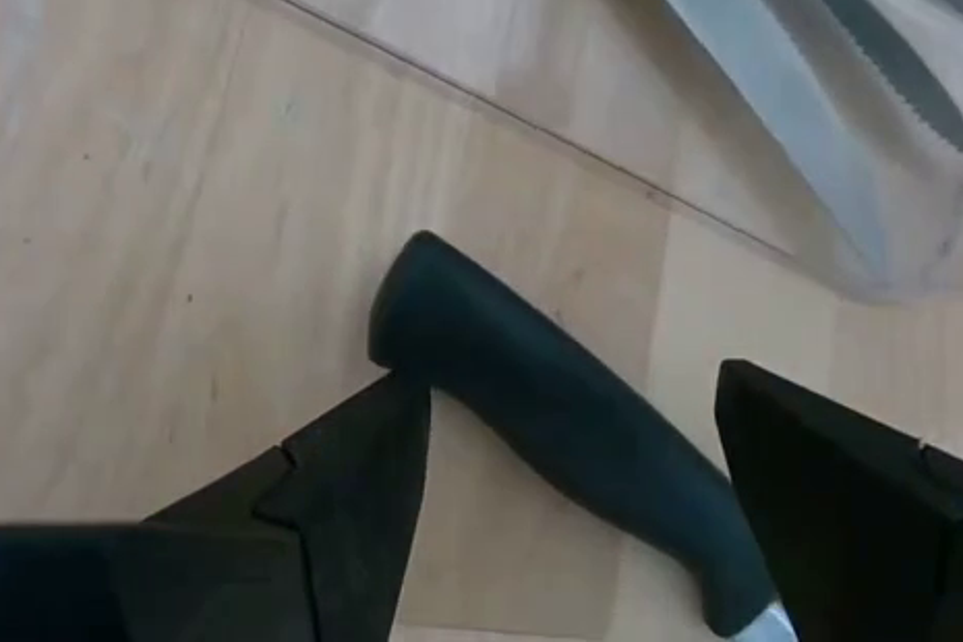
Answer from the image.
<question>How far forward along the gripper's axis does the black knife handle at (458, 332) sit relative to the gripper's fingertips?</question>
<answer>Roughly 1.9 centimetres.</answer>
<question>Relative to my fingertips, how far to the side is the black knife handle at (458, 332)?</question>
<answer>Left 2.0 centimetres.</answer>
